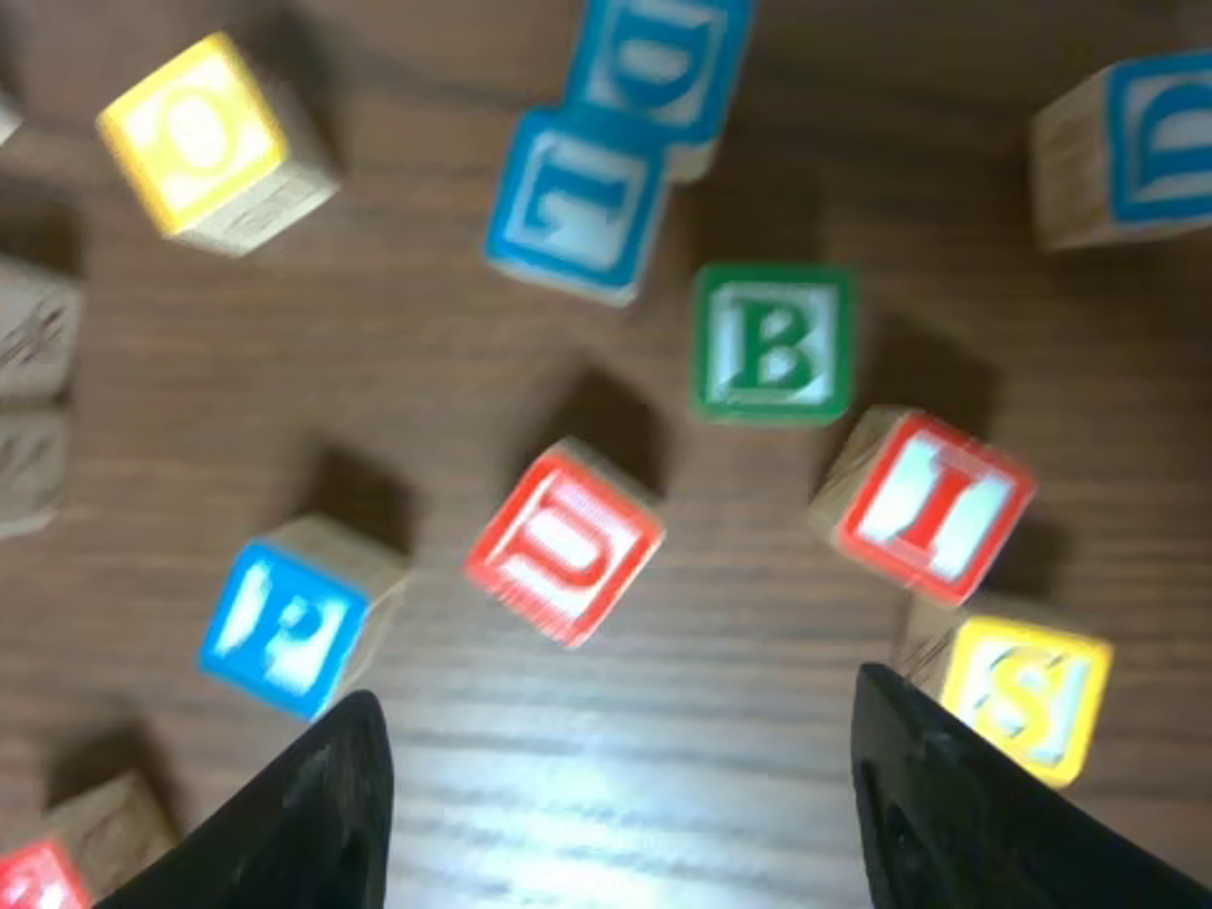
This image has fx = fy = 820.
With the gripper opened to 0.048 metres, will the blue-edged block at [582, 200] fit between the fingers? Yep.
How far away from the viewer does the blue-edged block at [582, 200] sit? 0.160 metres.
